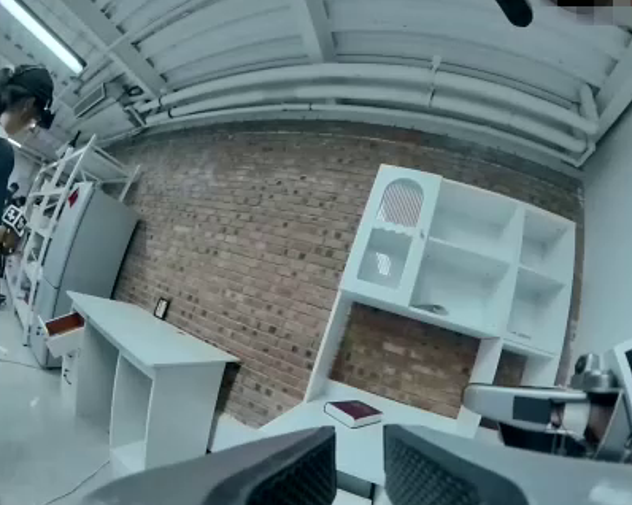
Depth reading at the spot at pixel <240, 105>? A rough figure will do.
6 ft
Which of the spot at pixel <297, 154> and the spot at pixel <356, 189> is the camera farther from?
the spot at pixel <297, 154>
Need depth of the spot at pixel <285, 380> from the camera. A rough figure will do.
4 ft
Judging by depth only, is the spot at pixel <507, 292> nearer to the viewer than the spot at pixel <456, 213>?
yes
